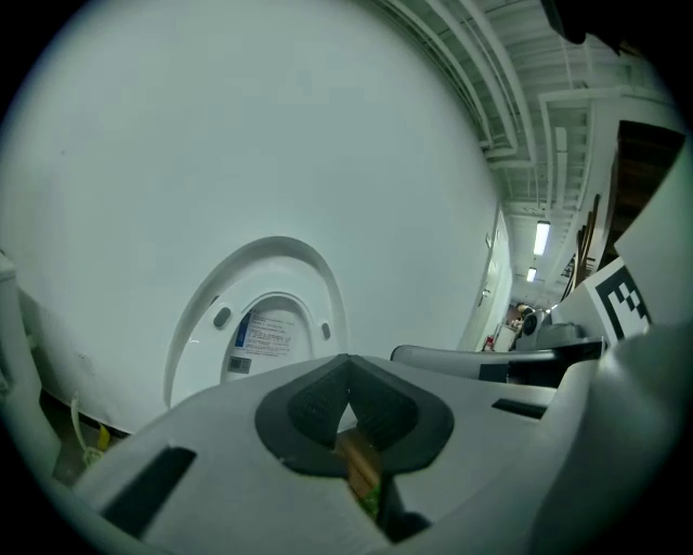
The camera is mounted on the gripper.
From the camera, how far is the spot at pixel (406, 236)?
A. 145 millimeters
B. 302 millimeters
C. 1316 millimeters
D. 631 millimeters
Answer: D
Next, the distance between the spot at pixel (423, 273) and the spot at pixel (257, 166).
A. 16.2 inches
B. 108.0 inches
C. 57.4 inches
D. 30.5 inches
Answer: D
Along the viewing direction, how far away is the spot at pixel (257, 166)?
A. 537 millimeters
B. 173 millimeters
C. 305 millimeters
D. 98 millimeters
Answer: C
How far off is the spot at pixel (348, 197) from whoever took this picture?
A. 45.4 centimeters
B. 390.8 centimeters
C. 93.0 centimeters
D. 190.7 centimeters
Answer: A
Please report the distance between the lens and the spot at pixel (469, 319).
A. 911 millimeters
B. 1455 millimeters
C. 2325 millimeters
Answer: B
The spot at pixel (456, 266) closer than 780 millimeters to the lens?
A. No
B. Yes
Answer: A
